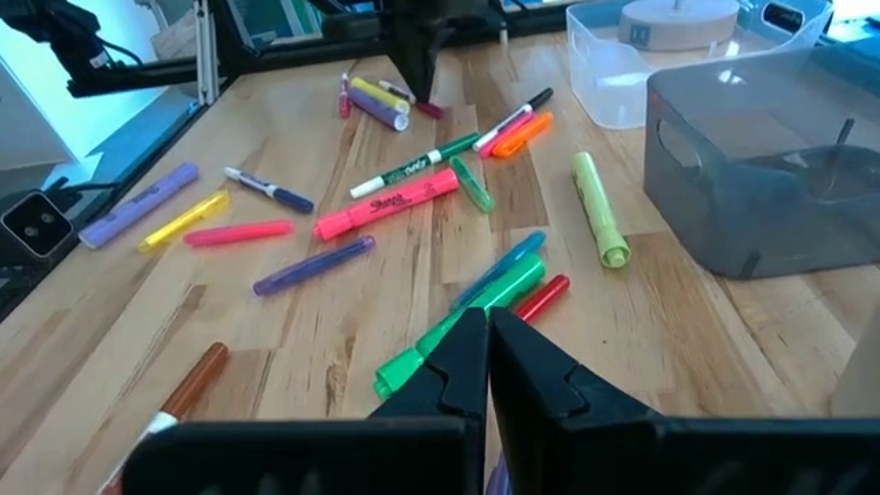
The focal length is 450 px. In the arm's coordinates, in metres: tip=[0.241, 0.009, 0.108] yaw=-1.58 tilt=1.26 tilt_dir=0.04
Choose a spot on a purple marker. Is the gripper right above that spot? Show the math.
Purple marker: pixel (314, 266)
Spot straight below the gripper: below the image
Error right in the image: about -0.125 m
Error up in the image: about 0.165 m
Image right, in the arm's axes = (cos(yaw), sin(yaw)) = (cos(-1.58), sin(-1.58)) = (-0.009, -1.000)
Image up, in the arm's axes = (-sin(yaw), cos(yaw)) = (1.000, -0.009)
Move = error right * image right + error up * image up = -0.125 * (-0.009, -1.000) + 0.165 * (1.000, -0.009) = (0.166, 0.124) m
Goal = tip + move = (0.241, 0.009) + (0.166, 0.124) = (0.407, 0.133) m
Length of the move = sqrt(0.166^2 + 0.124^2) = 0.207 m
Lined up (within 0.02 m)? 0.207 >= 0.02, so no
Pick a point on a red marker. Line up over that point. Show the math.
Red marker: pixel (539, 299)
Spot straight below the gripper: below the image
Error right in the image: about 0.026 m
Error up in the image: about 0.114 m
Image right, in the arm's axes = (cos(yaw), sin(yaw)) = (cos(-1.58), sin(-1.58)) = (-0.009, -1.000)
Image up, in the arm's axes = (-sin(yaw), cos(yaw)) = (1.000, -0.009)
Move = error right * image right + error up * image up = 0.026 * (-0.009, -1.000) + 0.114 * (1.000, -0.009) = (0.114, -0.027) m
Goal = tip + move = (0.241, 0.009) + (0.114, -0.027) = (0.355, -0.018) m
Length of the move = sqrt(0.114^2 + (-0.027)^2) = 0.117 m
Lined up already (within 0.02 m)? 0.117 >= 0.02, so no
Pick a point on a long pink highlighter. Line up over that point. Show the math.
Long pink highlighter: pixel (387, 205)
Spot straight below the gripper: below the image
Error right in the image: about -0.076 m
Error up in the image: about 0.221 m
Image right, in the arm's axes = (cos(yaw), sin(yaw)) = (cos(-1.58), sin(-1.58)) = (-0.009, -1.000)
Image up, in the arm's axes = (-sin(yaw), cos(yaw)) = (1.000, -0.009)
Move = error right * image right + error up * image up = -0.076 * (-0.009, -1.000) + 0.221 * (1.000, -0.009) = (0.222, 0.074) m
Goal = tip + move = (0.241, 0.009) + (0.222, 0.074) = (0.463, 0.083) m
Length of the move = sqrt(0.222^2 + 0.074^2) = 0.234 m
Lined up already (within 0.02 m)? 0.234 >= 0.02, so no
